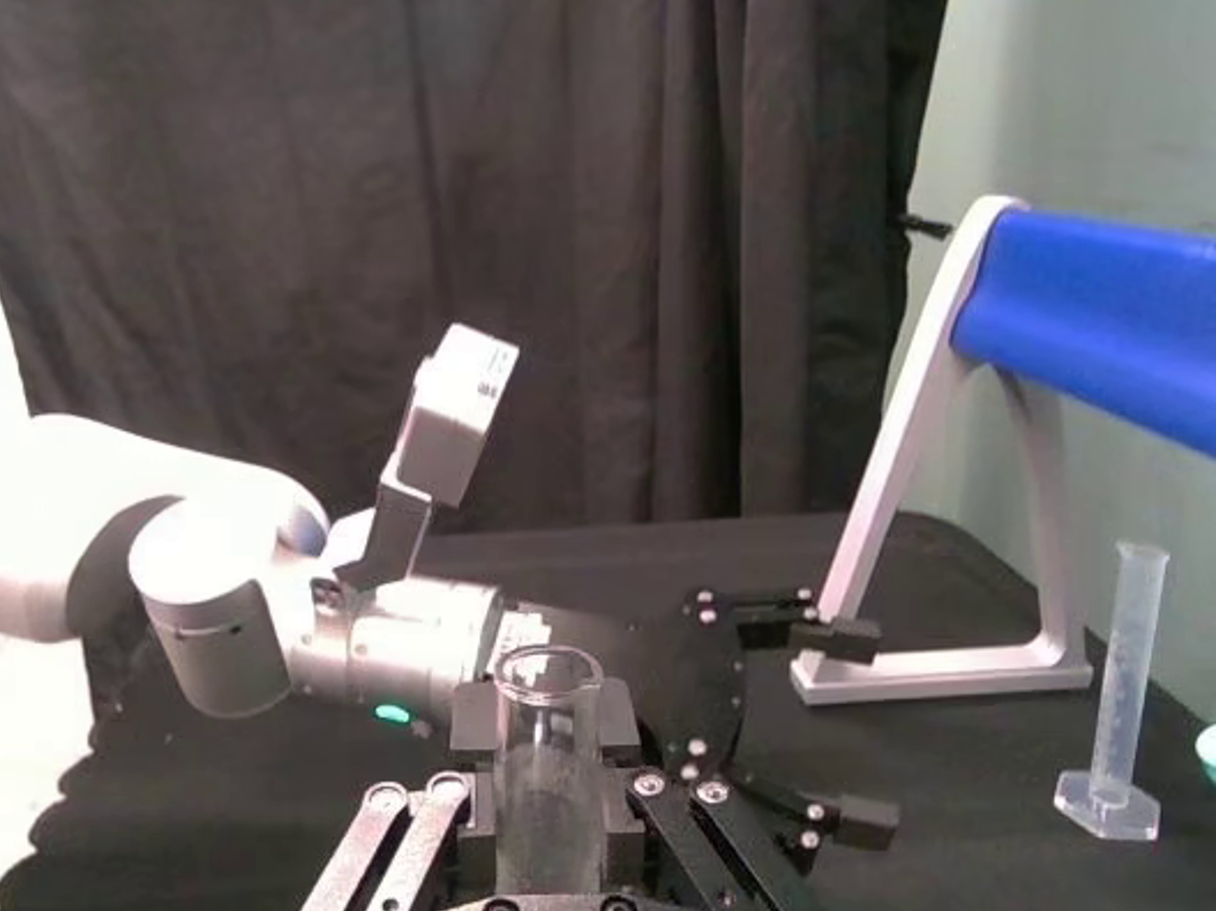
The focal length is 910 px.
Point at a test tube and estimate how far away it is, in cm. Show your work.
Position in the image: (548, 766)
Endpoints: (494, 770), (601, 770)
Apparent size = 601 - 494 = 107 px
Physical size ≈ 1.7 cm
Depth = focal length * physical size / apparent size = 910 * 1.7 / 107 = 14.5 cm
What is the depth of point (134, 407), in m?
1.315
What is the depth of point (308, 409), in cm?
127.4
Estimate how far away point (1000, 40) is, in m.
1.067
